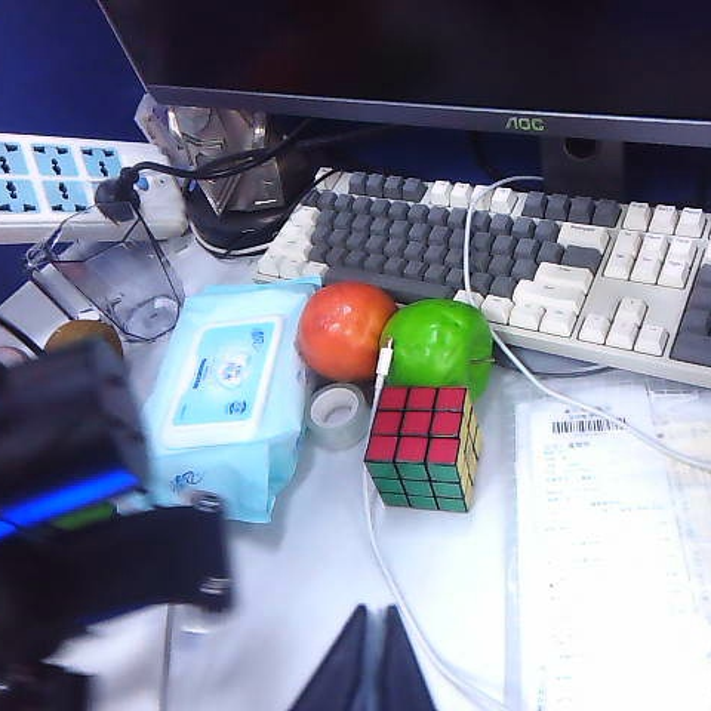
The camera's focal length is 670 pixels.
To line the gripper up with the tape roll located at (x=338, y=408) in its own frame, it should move 72 mm left and 214 mm down.
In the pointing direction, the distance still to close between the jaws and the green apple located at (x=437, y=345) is 315 mm.
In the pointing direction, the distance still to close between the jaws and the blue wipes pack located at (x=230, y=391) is 334 mm.
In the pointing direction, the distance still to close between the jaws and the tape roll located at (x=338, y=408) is 340 mm.
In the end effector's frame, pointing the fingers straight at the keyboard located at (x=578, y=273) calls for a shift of 104 mm right and 128 mm down.
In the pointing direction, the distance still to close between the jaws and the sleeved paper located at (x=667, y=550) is 208 mm.
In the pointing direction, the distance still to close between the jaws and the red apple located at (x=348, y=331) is 350 mm.
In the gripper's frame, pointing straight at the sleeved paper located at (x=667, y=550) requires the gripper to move down.
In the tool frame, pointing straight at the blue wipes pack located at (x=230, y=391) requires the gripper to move down.
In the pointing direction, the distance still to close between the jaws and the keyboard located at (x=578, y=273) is 395 mm.
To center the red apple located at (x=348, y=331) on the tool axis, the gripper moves 62 mm left and 153 mm down.
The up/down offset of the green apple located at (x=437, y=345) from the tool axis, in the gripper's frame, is 143 mm down.
